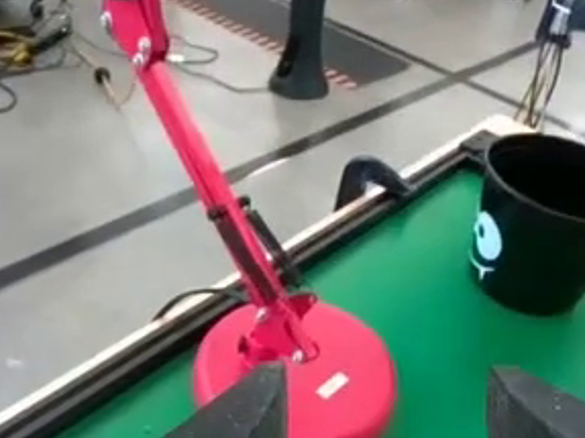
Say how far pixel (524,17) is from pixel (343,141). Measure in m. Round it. 2.2 m
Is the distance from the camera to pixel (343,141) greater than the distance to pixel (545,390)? Yes
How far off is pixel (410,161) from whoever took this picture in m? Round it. 2.5 m
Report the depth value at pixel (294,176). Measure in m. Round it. 2.3 m
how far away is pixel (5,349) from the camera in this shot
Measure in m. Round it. 1.6 m
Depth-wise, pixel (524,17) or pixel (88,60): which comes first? Pixel (88,60)
